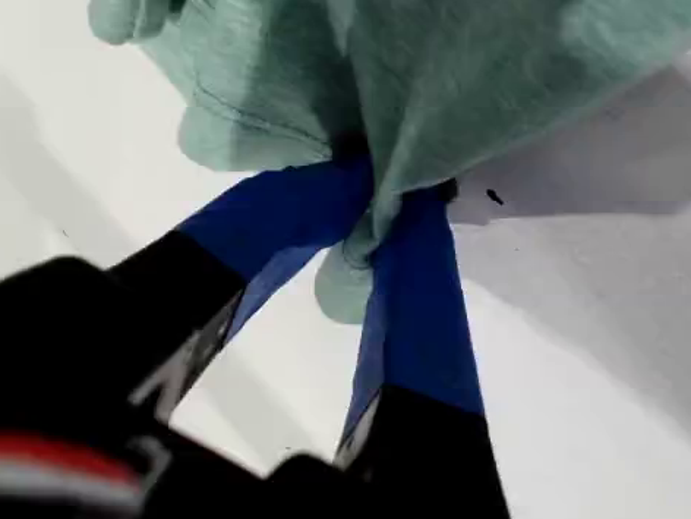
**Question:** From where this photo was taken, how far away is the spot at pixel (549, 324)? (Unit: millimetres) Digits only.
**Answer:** 172

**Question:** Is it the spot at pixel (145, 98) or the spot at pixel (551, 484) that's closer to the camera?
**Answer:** spot at pixel (551, 484)

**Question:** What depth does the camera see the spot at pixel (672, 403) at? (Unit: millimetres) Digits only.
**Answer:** 160

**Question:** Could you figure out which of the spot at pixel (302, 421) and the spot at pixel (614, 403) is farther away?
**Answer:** spot at pixel (302, 421)

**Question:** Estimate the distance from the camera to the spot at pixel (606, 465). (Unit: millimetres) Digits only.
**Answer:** 181

